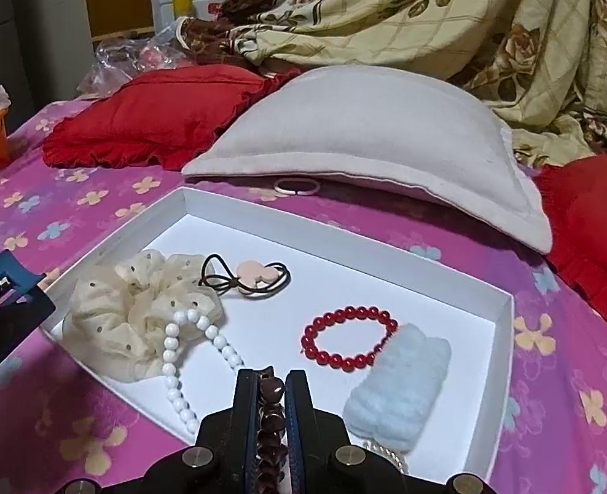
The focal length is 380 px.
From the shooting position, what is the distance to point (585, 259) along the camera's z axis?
33.7 cm

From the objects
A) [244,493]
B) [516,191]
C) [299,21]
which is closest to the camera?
[244,493]

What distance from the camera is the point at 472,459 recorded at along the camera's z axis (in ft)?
0.626

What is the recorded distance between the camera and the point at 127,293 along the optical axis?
0.844 feet

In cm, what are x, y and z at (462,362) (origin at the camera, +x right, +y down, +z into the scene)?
(12.2, 8.4, 25.9)

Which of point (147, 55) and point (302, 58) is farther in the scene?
point (147, 55)

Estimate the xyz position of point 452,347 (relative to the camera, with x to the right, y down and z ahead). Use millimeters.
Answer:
(117, 74, 271)

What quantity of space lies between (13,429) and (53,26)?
67.59 inches

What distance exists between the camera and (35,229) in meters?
0.379

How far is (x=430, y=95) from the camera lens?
0.428 meters

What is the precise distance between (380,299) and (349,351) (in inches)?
2.41

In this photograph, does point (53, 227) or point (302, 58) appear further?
point (302, 58)

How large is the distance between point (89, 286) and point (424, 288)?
0.883 ft

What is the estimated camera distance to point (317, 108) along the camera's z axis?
1.378 ft

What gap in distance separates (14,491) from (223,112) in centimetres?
48.1

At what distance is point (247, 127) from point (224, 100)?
0.092 meters

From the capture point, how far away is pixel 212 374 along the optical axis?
0.244 meters

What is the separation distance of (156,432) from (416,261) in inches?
9.24

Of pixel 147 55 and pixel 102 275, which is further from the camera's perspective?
pixel 147 55

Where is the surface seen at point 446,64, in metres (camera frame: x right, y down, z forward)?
(0.322, -0.404, 0.727)

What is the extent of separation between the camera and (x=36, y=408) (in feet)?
0.673

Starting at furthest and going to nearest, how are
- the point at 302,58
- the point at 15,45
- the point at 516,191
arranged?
the point at 15,45 → the point at 302,58 → the point at 516,191

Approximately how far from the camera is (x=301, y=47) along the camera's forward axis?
29.98 inches
